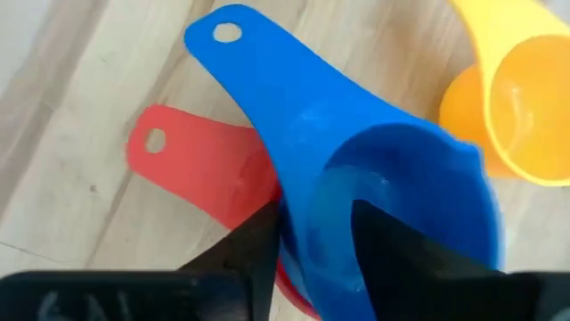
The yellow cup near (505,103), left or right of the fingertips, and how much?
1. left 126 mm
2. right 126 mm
2
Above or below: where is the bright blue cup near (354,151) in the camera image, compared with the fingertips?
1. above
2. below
1
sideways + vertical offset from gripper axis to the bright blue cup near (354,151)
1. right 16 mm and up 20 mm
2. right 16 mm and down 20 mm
1
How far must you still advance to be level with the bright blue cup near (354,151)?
12 mm
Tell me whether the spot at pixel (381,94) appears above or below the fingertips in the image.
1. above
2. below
1
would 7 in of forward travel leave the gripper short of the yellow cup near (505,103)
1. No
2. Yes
1
